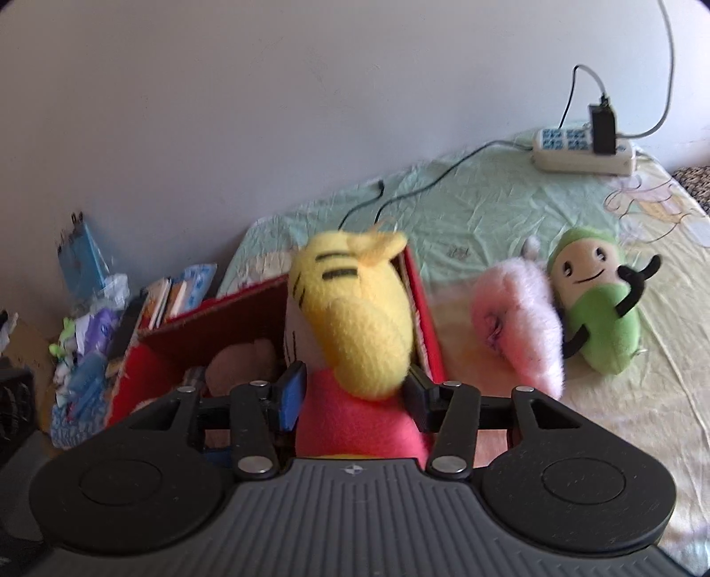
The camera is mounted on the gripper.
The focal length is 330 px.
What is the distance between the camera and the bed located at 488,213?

around 406mm

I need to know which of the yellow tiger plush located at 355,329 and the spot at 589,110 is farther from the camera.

the spot at 589,110

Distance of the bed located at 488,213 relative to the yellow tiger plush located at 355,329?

around 361mm

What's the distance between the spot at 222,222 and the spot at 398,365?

around 662mm

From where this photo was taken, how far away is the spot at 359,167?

around 578mm

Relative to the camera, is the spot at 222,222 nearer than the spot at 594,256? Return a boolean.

false

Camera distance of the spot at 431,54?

around 424mm

